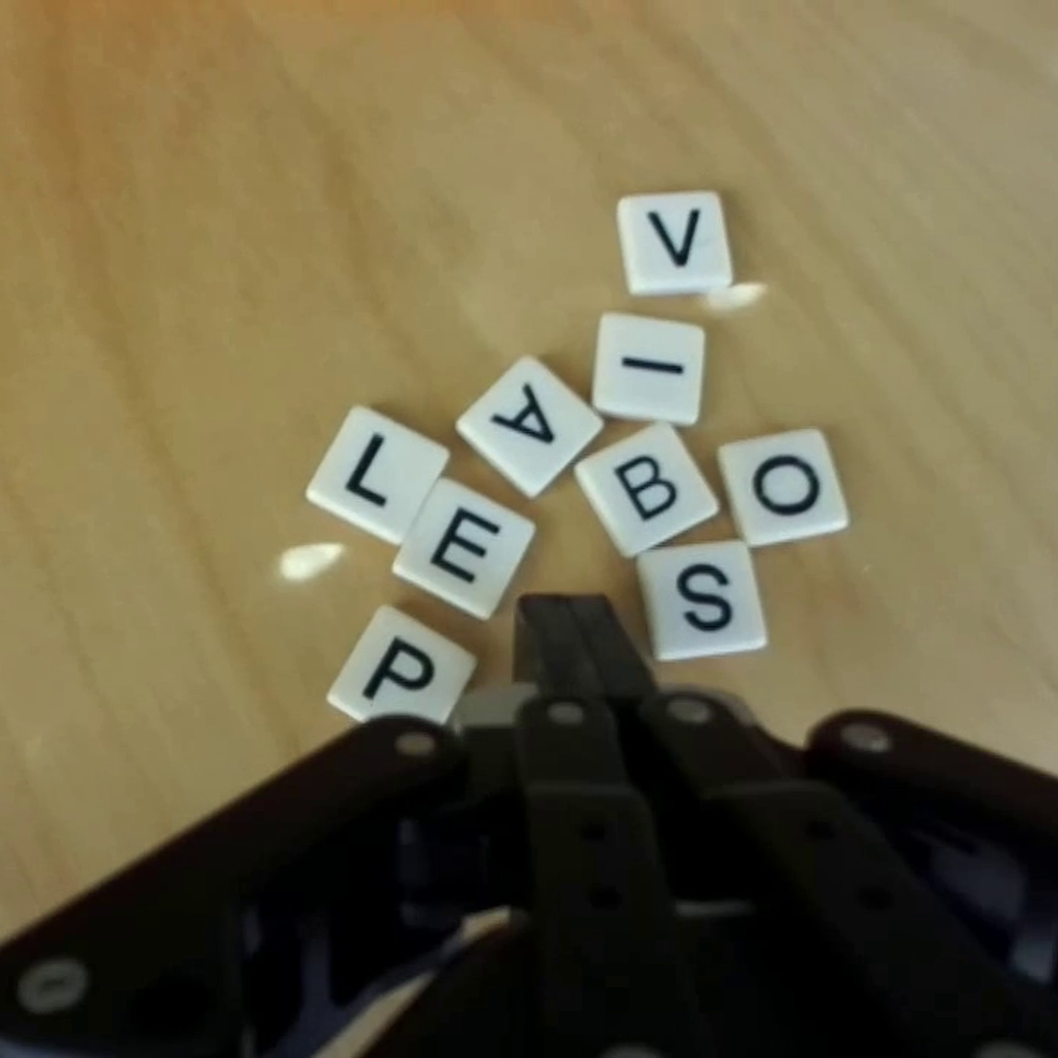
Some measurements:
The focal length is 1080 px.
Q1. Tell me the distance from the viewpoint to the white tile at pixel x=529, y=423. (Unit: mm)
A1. 185 millimetres

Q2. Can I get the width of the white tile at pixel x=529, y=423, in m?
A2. 0.02 metres

